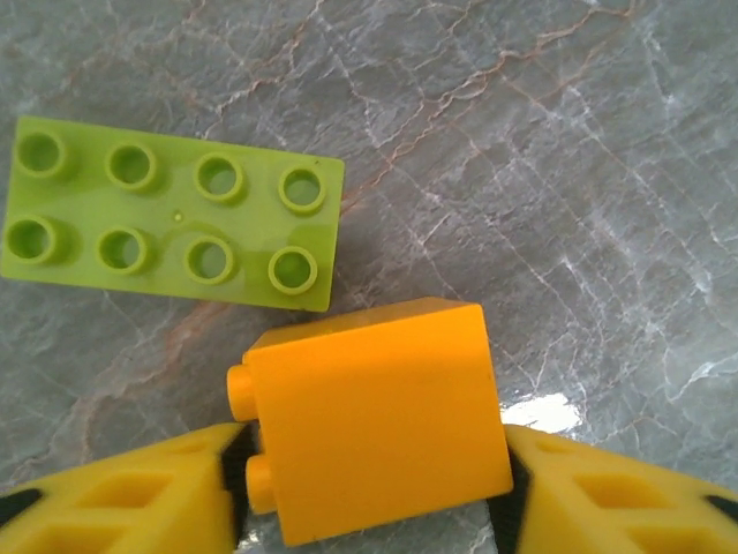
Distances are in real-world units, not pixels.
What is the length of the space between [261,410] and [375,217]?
0.168ft

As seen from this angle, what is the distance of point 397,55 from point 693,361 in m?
0.104

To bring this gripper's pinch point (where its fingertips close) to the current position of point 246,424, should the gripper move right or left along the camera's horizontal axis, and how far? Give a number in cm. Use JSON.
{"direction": "left", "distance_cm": 2.4}

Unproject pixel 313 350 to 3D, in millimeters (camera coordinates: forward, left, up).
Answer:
(71, 8, -11)

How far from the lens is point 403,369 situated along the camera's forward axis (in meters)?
0.072

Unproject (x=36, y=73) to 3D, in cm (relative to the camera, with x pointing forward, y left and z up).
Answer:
(9.5, 6.9, 4.3)

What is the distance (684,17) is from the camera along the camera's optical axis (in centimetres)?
11.1

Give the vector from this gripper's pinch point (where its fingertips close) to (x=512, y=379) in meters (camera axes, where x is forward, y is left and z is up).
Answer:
(0.013, -0.034, 0.011)

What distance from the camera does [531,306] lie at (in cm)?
10.7

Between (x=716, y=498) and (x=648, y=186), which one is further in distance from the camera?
(x=648, y=186)

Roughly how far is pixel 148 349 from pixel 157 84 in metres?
0.057

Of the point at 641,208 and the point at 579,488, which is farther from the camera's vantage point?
the point at 641,208

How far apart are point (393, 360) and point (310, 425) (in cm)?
1.6

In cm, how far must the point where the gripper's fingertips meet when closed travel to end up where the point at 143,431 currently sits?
4.9

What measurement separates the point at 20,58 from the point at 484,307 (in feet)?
0.375

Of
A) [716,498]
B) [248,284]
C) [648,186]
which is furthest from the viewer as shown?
[648,186]

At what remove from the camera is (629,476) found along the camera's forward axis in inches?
2.70

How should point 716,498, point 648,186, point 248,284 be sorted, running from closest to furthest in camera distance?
point 716,498
point 248,284
point 648,186

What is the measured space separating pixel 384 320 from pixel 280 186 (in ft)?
0.109

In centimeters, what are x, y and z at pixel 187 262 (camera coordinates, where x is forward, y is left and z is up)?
(8.5, 3.3, 0.3)

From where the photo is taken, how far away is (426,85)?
10.4cm

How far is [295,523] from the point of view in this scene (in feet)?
0.228

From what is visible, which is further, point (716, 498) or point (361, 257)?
point (361, 257)

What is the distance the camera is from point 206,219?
89mm

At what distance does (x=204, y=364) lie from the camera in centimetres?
9.9

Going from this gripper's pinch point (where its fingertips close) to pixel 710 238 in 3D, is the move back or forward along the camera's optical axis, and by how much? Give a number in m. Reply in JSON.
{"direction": "forward", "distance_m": 0.018}

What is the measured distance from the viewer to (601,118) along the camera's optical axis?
0.109 metres
